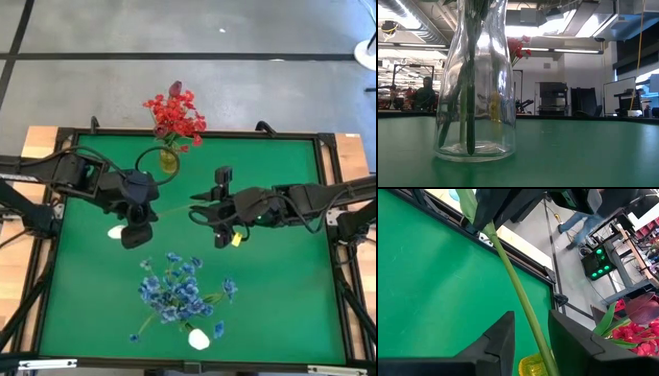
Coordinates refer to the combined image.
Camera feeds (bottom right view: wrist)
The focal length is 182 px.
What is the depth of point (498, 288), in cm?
53.1
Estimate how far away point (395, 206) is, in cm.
45.0
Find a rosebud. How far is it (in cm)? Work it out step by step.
Position in the image: (646, 307)
Edges: (638, 296), (652, 320)
Apparent span = √((652 - 638)² + (320 - 296)²) = 28 px
Physical span ≈ 3.4 cm
Depth = focal length · physical span / apparent span = 182 · 3.4 / 28 = 22.1 cm
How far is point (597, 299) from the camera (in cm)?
306.7
